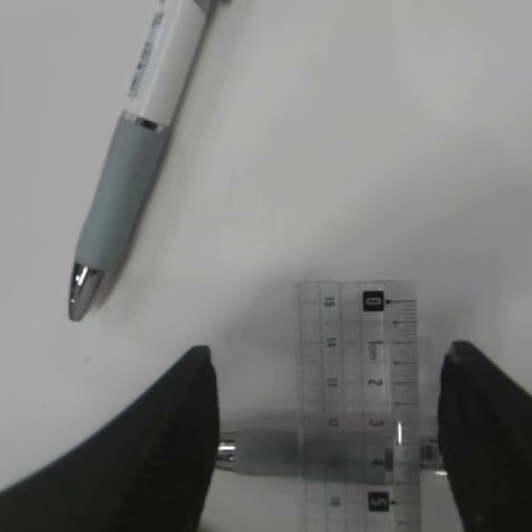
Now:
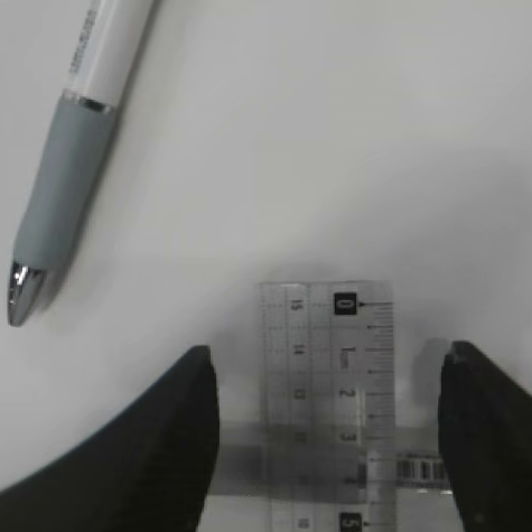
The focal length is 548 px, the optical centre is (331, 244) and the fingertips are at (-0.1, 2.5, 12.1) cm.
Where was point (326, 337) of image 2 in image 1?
[356, 332]
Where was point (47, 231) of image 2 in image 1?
[106, 236]
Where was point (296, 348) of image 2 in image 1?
[329, 341]
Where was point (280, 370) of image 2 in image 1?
[315, 361]
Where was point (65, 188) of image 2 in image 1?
[122, 198]
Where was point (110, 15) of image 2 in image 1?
[165, 44]
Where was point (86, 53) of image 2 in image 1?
[144, 78]
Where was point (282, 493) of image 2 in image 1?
[316, 474]
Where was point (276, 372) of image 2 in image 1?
[311, 363]
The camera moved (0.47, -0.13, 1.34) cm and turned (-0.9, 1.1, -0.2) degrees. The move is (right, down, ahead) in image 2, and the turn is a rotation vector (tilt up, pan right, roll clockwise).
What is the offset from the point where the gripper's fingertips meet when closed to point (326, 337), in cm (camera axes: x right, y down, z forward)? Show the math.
In image 1: (356, 332)
Lens distortion: small
Without the rotation = (356, 332) rotated by (0.9, -1.1, 0.2) degrees = (345, 323)
Shift in x = 345 - 326 = 19 px
Pixels from centre = 345 - 331 = 14 px
Depth = (focal length * move right - pixels from centre * move ahead) / shift = (548 * 0.47 - 14 * 1.34) / 19 = (257.56 - 18.76) / 19 = 238.8 / 19 = 12.6 cm
Right of the camera = (x - centre x) * depth / focal length = (326 - 331) * 12.6 / 548 = -0.1 cm
Down from the camera = (y - centre y) * depth / focal length = (337 - 244) * 12.6 / 548 = 2.1 cm
From the fingertips = (right, down, depth) - fingertips = (-0.1, 2.1, 12.6) - (-0.1, 2.5, 12.1) = (0.0, -0.4, 0.5) cm
Would the fingertips close on that exact spot? maybe
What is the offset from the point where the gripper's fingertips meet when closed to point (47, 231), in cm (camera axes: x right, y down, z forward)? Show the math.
In image 1: (106, 236)
Lens distortion: small
Without the rotation = (106, 236) rotated by (0.9, -1.1, 0.2) degrees = (94, 226)
Shift in x = 94 - 47 = 47 px
Pixels from centre = 94 - 331 = -237 px
Depth = (focal length * move right - pixels from centre * move ahead) / shift = (548 * 0.47 - (-237) * 1.34) / 47 = (257.56 - (-317.58)) / 47 = 575.14 / 47 = 12.2 cm
Right of the camera = (x - centre x) * depth / focal length = (47 - 331) * 12.2 / 548 = -6.3 cm
Down from the camera = (y - centre y) * depth / focal length = (231 - 244) * 12.2 / 548 = -0.3 cm
From the fingertips = (right, down, depth) - fingertips = (-6.3, -0.3, 12.2) - (-0.1, 2.5, 12.1) = (-6.2, -2.8, 0.1) cm
Would the fingertips close on that exact spot? no
